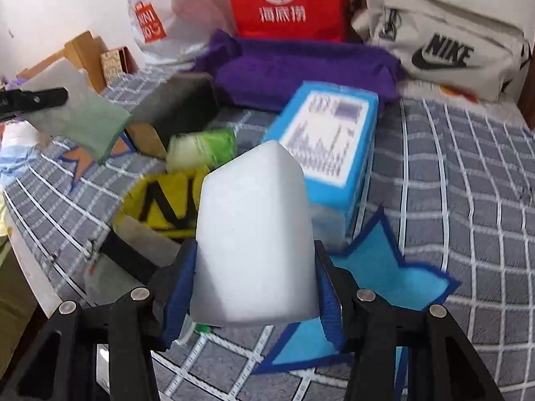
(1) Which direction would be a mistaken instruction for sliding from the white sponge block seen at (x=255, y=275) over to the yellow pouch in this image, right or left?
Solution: right
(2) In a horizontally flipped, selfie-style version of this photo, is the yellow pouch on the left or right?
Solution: right
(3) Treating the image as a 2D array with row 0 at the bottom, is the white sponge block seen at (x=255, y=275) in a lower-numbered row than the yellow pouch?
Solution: yes
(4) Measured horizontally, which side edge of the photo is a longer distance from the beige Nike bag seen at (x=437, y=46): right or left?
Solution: left
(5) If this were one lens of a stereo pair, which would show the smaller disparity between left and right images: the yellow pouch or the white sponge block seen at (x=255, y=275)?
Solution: the yellow pouch
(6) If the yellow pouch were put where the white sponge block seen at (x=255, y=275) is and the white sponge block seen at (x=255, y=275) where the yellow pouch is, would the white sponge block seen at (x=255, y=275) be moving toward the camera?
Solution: no
